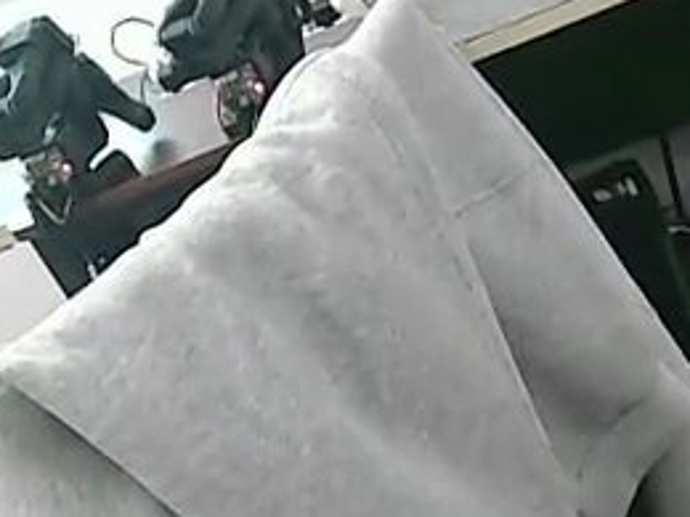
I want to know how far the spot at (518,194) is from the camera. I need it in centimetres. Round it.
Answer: 66 cm
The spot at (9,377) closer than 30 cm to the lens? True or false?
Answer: false
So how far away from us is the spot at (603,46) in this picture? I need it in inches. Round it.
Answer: 61 in
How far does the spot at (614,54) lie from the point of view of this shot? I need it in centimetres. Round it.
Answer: 155 cm
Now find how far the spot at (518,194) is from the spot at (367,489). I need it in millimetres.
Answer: 212 mm
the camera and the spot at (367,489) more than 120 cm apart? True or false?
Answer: false
